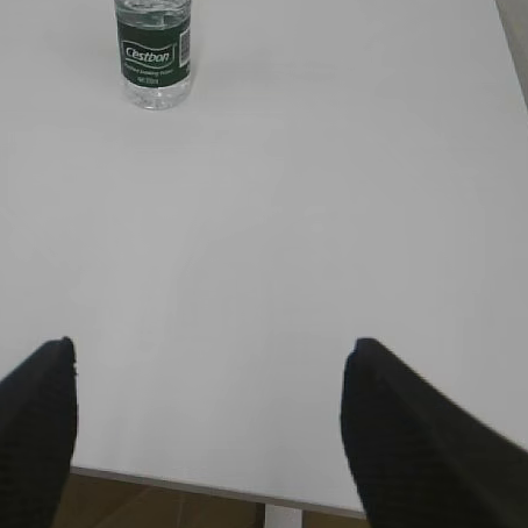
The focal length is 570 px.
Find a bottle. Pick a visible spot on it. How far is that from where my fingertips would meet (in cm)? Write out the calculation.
Where the fingertips would meet: at (206, 360), depth ≈ 12.1 cm
Bottle: at (154, 45), depth ≈ 44.4 cm
Forward = object depth − fingertip depth = 44.4 − 12.1 = 32.3 cm
Right of the fingertips ≈ -4.4 cm
Down from the fingertips ≈ -17.6 cm
Straight-line distance = √(forward² + right² + down²) = √(32.3² + (-4.4)² + (-17.6)²) = 37.0 cm
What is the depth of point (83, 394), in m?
0.341
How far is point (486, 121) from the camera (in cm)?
50.6
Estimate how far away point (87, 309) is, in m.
0.376
